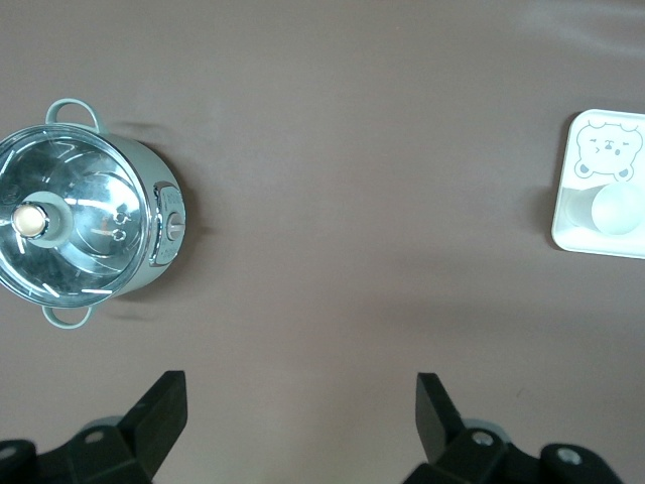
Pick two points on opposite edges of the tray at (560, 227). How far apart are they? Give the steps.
Physical size ≈ 22.4 cm
Edges: (596, 254), (610, 111)
Size in pixels = √((610 - 596)² + (254 - 111)²) = 144 px
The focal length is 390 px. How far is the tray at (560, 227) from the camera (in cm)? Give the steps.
Depth = focal length · physical size / size in pixels = 390 · 22.4 / 144 = 60.7 cm
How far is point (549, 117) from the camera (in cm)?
60.8
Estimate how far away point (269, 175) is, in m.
0.63
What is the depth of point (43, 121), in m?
0.63
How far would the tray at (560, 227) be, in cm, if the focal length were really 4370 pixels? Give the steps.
Depth = focal length · physical size / size in pixels = 4370 · 22.4 / 144 = 679.8 cm
